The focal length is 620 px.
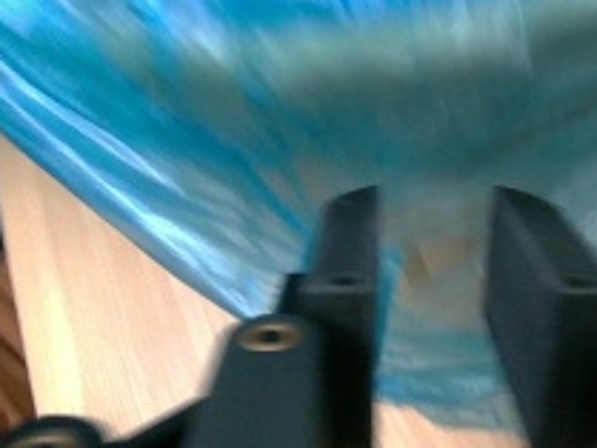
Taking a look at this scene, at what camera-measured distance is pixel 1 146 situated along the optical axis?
0.409m

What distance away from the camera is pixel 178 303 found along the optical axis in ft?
1.016

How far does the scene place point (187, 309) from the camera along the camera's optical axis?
1.005ft

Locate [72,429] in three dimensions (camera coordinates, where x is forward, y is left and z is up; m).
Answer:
(0.065, 0.022, -0.020)

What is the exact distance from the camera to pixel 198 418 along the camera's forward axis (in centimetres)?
6.0

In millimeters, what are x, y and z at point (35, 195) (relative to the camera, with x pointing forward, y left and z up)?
(378, 150, 17)

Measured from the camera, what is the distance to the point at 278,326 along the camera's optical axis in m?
0.073

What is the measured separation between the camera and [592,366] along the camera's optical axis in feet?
0.235

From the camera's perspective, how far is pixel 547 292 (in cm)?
7.2

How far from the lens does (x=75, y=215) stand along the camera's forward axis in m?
0.360

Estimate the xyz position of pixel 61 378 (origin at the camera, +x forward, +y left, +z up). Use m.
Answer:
(0.310, 0.111, -0.073)

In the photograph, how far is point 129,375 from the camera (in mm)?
299
